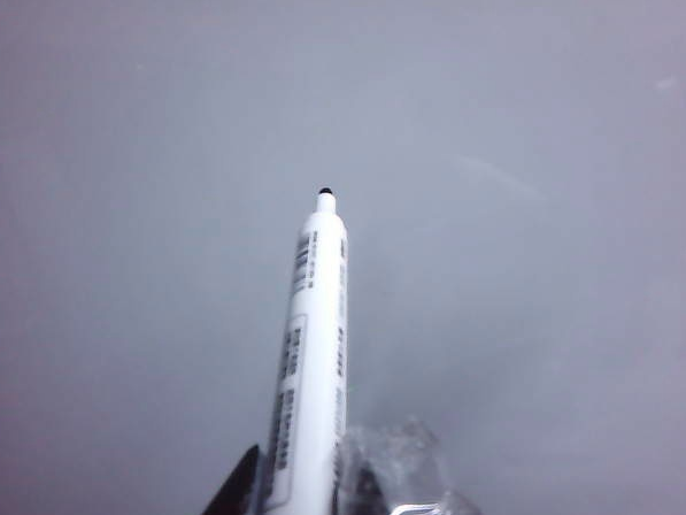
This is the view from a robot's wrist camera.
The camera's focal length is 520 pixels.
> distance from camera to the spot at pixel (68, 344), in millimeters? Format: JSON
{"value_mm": 353}
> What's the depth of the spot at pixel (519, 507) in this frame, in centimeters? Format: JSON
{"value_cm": 25.2}
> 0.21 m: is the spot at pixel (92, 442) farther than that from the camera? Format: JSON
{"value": true}
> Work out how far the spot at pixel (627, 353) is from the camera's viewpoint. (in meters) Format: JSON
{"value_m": 0.225}
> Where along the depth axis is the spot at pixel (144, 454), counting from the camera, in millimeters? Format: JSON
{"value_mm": 356}
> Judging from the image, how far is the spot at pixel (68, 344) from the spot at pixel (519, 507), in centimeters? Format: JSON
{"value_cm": 29.3}
